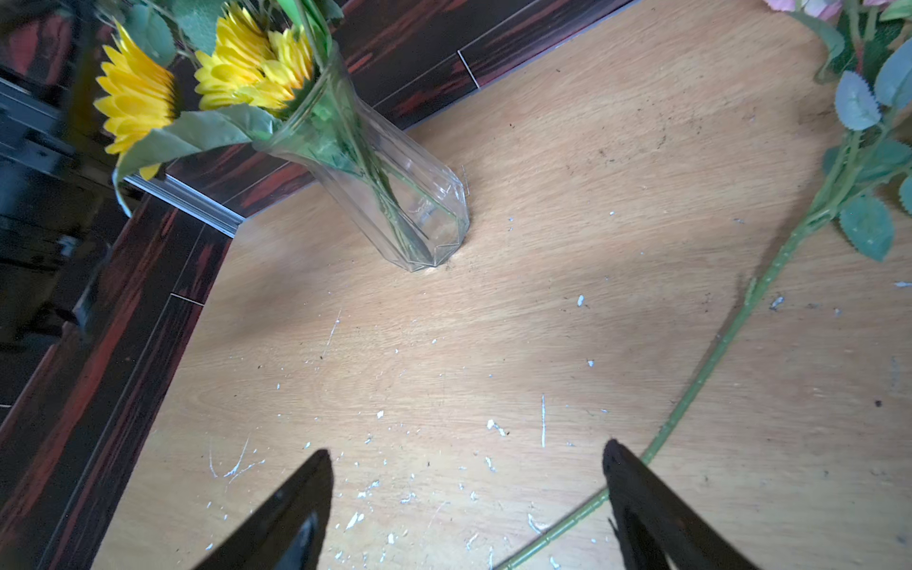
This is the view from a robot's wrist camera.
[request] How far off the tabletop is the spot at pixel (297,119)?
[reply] 17.9 centimeters
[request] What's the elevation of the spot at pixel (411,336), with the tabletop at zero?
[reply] 0.0 centimeters
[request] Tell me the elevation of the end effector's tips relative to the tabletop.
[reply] 14.4 centimeters
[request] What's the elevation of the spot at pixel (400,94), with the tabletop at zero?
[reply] 3.3 centimeters
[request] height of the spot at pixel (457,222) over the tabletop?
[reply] 1.9 centimeters
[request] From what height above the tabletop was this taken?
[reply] 23.7 centimeters
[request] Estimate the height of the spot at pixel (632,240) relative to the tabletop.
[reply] 0.0 centimeters
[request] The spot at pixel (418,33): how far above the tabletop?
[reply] 8.4 centimeters
